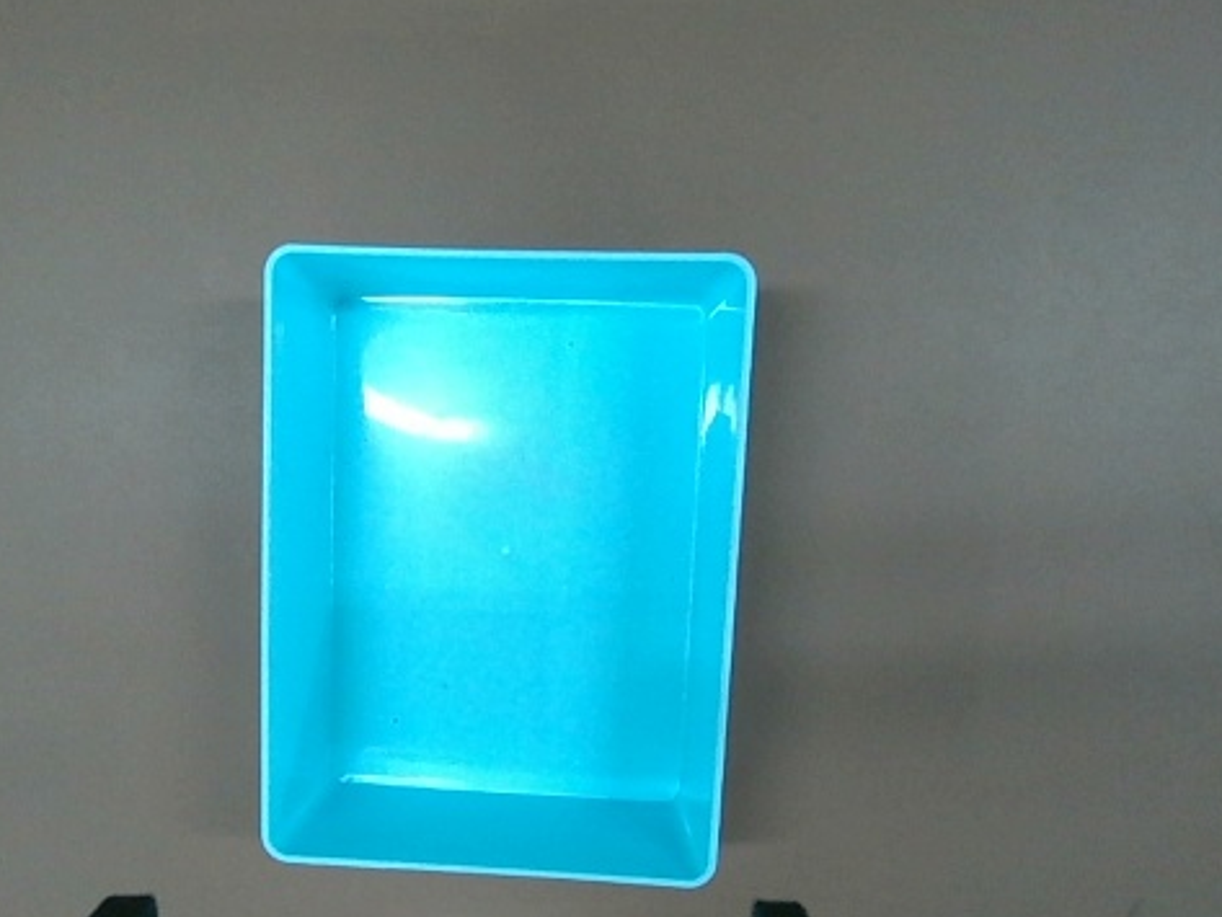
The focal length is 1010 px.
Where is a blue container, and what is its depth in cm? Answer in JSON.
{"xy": [505, 432], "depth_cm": 60.0}
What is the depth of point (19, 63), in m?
0.591
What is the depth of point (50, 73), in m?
0.590
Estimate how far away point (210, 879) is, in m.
0.650
